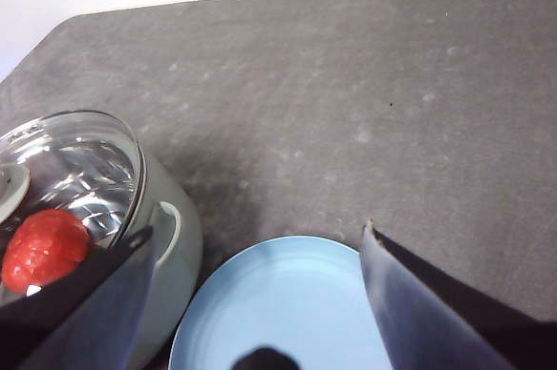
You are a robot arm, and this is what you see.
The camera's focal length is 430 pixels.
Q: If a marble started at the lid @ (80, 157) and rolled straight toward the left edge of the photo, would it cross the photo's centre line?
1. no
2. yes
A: 1
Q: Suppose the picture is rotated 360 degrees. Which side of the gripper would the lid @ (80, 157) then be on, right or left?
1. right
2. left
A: 2
